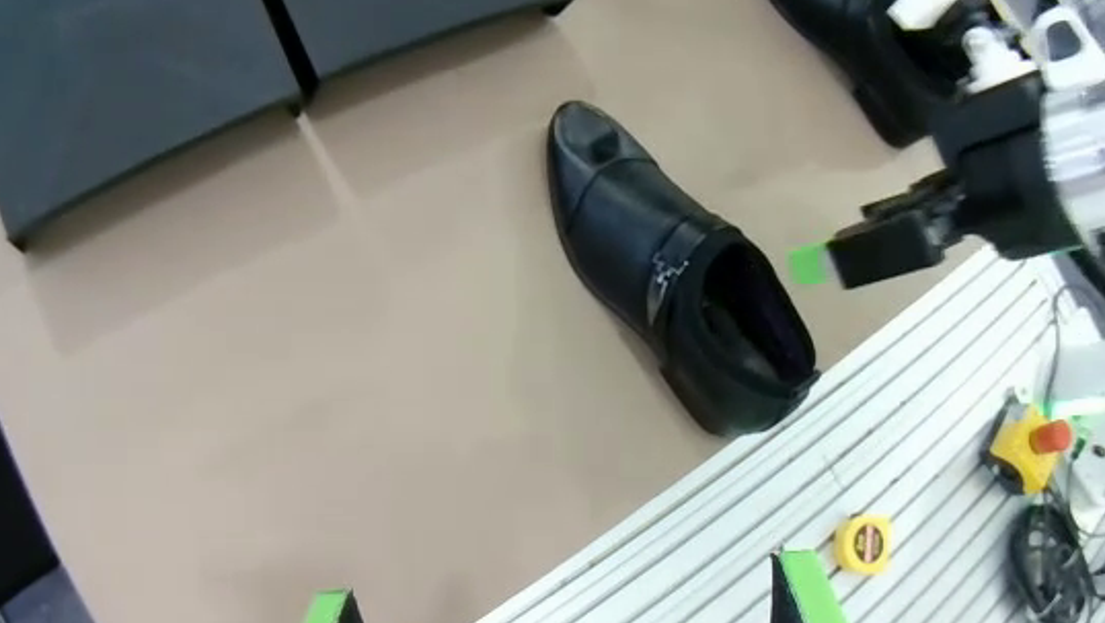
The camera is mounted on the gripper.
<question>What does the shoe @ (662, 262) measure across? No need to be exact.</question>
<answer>0.10 m</answer>
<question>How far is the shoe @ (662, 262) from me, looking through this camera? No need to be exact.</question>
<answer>0.47 m</answer>
